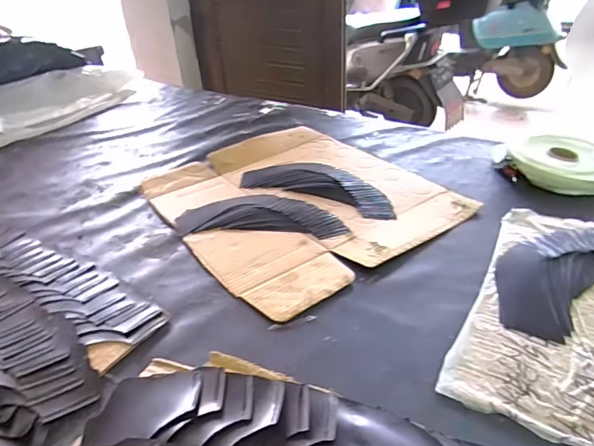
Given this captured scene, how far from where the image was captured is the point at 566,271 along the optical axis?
518 mm

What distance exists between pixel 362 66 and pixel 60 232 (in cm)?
218.3

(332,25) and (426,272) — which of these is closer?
(426,272)

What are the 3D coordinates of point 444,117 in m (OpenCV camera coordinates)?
(0.871, -0.621, 2.571)

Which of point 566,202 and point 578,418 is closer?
point 578,418

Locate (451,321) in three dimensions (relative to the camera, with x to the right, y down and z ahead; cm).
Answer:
(17.2, 11.0, 48.7)

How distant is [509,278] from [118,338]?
0.461 metres

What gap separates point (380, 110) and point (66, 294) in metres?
2.461

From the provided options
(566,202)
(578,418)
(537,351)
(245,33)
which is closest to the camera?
(578,418)

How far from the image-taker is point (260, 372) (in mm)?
434

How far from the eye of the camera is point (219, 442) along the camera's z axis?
365 millimetres

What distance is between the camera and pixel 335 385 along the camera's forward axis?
41.8 cm

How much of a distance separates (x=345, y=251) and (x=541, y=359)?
261mm

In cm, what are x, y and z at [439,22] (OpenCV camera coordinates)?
(72.1, -101.8, 221.4)

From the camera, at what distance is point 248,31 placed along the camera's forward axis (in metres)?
2.283

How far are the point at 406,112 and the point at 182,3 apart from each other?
1.411 m

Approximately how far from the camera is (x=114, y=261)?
0.622 meters

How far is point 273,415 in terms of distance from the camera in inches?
15.00

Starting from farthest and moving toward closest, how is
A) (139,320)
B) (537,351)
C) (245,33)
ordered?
(245,33)
(139,320)
(537,351)

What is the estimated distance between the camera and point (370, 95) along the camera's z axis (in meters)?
2.693

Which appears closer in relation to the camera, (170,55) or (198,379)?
(198,379)

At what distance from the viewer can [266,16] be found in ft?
7.155

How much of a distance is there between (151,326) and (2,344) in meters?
0.160
